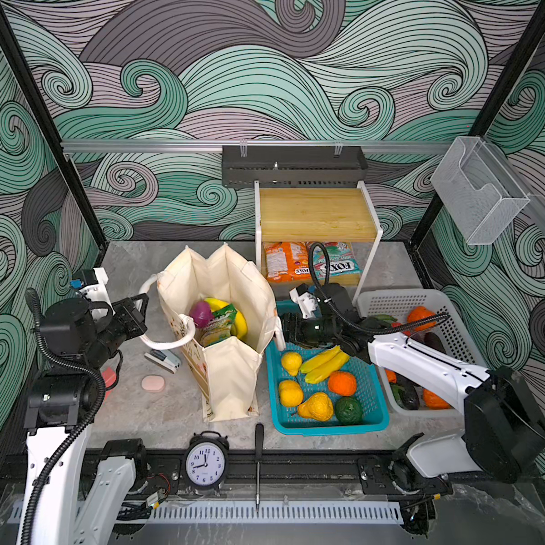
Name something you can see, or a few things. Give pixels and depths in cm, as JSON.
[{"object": "yellow orange bottom", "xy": [291, 394], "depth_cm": 82.0}, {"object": "black alarm clock", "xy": [206, 458], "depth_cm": 75.1}, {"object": "green avocado", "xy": [348, 408], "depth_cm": 79.7}, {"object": "white wooden two-tier shelf", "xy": [284, 215], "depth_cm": 82.2}, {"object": "orange tangerine", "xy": [343, 383], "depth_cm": 83.3}, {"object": "black base rail", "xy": [153, 472], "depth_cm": 74.7}]
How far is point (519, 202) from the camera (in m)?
0.767
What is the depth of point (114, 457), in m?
0.642
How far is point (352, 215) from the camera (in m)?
0.833
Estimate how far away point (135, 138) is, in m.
0.968
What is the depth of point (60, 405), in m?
0.429
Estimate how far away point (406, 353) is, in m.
0.543
